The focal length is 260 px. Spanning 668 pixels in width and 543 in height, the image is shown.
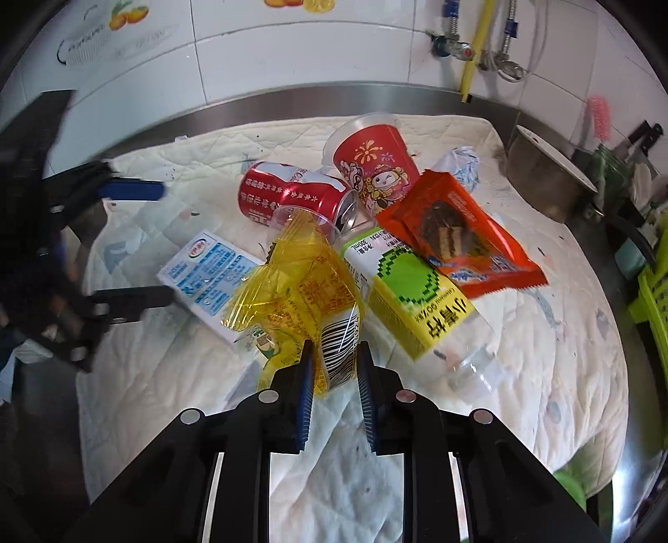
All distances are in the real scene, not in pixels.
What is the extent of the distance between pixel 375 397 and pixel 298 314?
0.175 feet

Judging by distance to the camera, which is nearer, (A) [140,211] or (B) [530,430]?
(B) [530,430]

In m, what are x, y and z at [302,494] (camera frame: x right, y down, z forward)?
(-0.021, 0.143, 0.130)

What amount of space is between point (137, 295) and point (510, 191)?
48.6 centimetres

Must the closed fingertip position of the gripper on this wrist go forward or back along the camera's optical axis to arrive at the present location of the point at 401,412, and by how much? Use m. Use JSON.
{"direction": "back", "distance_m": 0.058}

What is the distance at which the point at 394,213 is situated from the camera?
0.589 ft

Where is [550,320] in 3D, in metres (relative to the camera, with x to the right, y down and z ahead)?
(0.230, 0.038, 0.199)

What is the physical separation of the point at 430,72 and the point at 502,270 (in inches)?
15.86

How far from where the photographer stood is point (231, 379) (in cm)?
17.8

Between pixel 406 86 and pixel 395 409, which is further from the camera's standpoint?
pixel 406 86

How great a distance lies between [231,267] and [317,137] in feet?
0.894

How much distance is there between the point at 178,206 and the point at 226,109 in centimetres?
15.4

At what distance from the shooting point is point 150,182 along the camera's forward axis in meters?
0.166

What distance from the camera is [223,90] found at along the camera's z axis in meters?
0.267

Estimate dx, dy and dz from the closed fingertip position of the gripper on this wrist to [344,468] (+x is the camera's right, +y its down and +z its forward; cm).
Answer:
(0.6, 8.8, 1.2)

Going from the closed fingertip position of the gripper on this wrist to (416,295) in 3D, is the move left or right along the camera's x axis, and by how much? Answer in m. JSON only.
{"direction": "right", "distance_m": 0.055}

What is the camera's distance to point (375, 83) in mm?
303

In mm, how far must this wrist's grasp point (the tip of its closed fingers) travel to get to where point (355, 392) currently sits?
63

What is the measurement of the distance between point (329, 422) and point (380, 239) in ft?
0.462

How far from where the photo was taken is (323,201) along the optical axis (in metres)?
0.207

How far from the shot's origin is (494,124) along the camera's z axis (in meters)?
0.390

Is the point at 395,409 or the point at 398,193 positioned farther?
the point at 398,193

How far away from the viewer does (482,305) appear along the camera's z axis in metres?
0.213

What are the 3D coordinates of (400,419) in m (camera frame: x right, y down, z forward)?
(0.021, 0.041, 0.069)

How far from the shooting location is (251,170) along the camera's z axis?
22.9 cm

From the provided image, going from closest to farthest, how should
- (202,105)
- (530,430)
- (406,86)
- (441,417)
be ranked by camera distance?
(441,417) < (530,430) < (202,105) < (406,86)

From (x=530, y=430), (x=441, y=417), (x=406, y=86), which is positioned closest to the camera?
(x=441, y=417)
